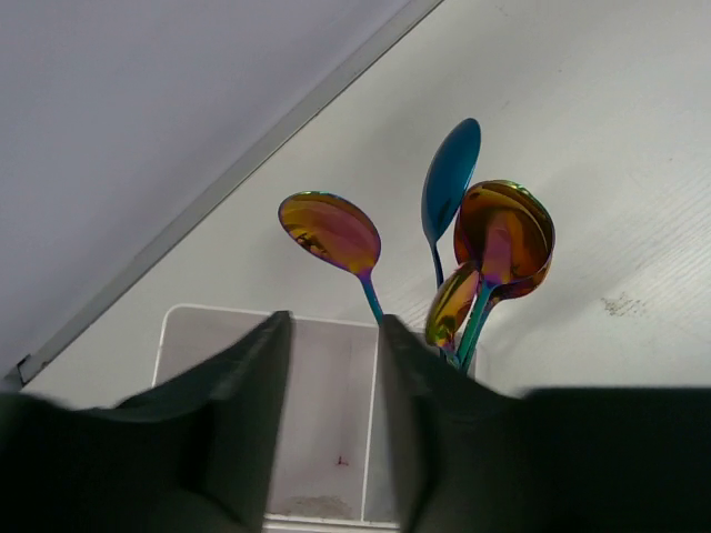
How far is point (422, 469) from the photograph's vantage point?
0.216ft

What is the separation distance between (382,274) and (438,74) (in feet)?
0.522

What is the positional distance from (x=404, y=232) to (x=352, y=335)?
0.084 m

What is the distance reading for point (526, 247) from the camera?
0.527 ft

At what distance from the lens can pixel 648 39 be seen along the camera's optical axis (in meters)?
0.278

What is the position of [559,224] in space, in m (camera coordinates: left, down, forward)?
(-0.135, -0.031, 0.280)

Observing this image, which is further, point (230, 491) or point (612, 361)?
point (612, 361)

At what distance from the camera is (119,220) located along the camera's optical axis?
37.8cm

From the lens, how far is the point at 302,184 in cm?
35.9

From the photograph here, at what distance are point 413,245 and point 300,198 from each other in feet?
0.522

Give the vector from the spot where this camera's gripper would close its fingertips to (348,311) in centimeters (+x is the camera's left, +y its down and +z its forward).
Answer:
(-0.3, 1.2, 17.5)

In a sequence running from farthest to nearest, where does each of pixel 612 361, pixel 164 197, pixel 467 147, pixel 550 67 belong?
1. pixel 164 197
2. pixel 550 67
3. pixel 612 361
4. pixel 467 147

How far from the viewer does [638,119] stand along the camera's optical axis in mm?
272

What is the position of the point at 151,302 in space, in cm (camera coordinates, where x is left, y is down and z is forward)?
(18.4, 2.7, 39.8)

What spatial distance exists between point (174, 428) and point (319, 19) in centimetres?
35.0

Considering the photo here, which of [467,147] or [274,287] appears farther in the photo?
[274,287]

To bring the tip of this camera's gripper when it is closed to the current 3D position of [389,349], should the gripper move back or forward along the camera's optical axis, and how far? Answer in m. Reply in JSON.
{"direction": "back", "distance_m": 0.037}

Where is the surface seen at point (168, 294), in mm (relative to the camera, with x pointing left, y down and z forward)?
(166, 20, 392)

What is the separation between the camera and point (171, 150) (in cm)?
35.1

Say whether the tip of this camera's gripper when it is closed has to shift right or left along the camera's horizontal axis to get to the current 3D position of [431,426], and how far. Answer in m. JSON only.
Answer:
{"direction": "right", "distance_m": 0.017}

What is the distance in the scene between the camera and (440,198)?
0.182 m

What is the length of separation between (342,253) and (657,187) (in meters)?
0.212

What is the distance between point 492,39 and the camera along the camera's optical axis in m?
0.318

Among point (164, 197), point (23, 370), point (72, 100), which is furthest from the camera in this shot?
point (23, 370)

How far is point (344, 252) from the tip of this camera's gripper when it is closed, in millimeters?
41

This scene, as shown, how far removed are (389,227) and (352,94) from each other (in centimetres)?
12.0

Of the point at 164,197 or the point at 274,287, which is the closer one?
the point at 274,287
